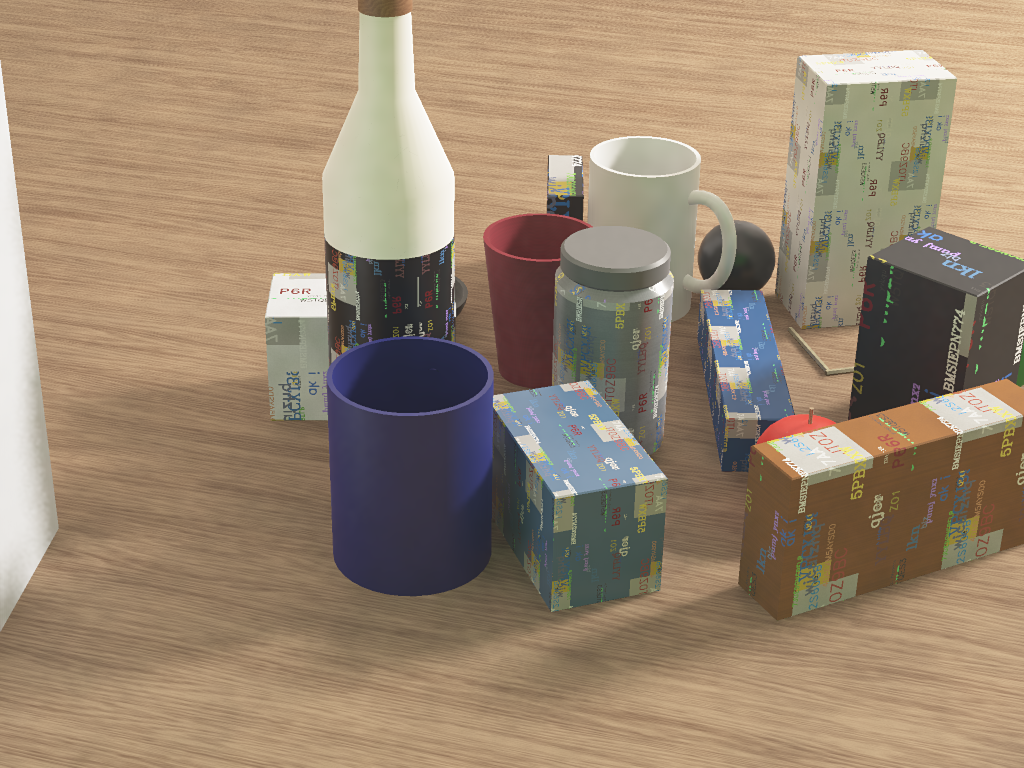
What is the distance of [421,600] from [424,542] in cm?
3.5

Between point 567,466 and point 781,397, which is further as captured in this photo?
point 781,397

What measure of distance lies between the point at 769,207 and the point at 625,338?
1.481 feet

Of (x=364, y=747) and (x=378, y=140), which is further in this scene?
(x=378, y=140)

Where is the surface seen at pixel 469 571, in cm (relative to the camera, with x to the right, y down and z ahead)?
(-2.4, 10.4, 100.6)

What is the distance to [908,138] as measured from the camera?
123.1cm

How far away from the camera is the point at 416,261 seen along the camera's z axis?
3.383ft

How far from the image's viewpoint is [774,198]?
149.9cm

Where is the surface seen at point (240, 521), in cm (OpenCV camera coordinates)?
(-15.9, 8.1, 106.0)

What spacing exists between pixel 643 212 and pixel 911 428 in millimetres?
324

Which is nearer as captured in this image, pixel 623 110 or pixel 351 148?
pixel 351 148

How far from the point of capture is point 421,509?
97.0 centimetres

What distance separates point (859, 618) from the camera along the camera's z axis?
985mm

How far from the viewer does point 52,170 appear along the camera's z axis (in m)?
1.527

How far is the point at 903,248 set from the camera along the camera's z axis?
112.3 centimetres

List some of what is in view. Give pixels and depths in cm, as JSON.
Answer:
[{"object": "mug", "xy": [411, 464], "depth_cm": 95.6}]

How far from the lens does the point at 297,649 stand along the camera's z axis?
953 millimetres

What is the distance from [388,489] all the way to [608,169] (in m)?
0.372
